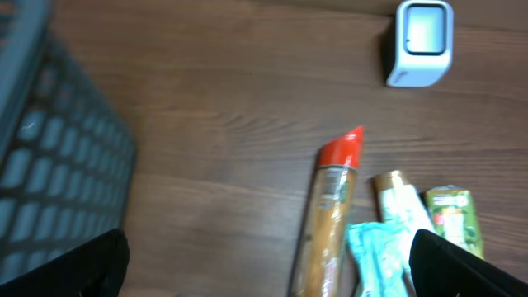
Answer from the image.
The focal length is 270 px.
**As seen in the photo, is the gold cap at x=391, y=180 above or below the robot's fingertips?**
above

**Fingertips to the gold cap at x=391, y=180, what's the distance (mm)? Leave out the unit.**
356

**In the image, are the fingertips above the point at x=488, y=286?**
yes

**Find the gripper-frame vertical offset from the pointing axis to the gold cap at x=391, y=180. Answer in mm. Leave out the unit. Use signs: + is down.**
144

